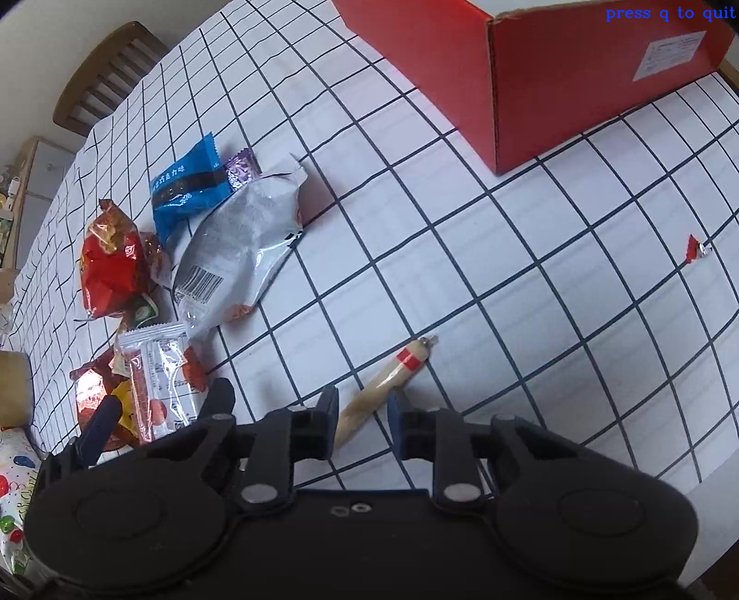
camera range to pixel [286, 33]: 24.2 centimetres
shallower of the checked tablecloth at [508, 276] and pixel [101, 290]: The checked tablecloth at [508, 276]
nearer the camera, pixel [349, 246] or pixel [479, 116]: Pixel [479, 116]
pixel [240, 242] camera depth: 19.8 centimetres
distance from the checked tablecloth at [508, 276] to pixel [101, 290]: 25.9 centimetres
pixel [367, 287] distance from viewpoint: 18.4 centimetres
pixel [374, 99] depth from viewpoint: 19.7 centimetres
